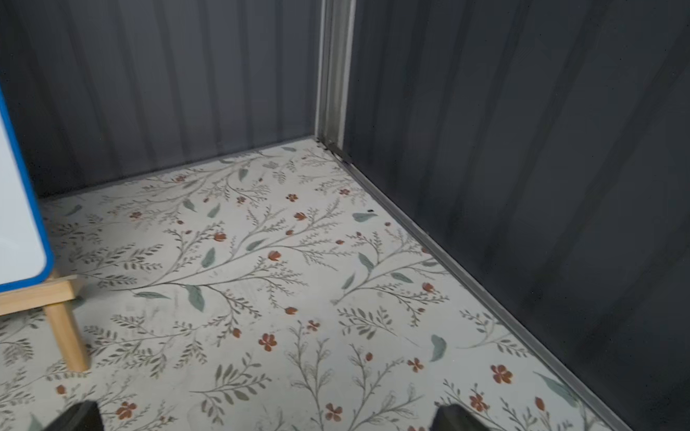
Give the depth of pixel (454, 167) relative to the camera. Pixel (454, 167) sits about 42.8 cm away.
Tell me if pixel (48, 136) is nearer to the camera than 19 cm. No
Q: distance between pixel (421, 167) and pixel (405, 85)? About 9.7 cm apart.
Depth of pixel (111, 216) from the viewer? I'd say 43.7 cm.
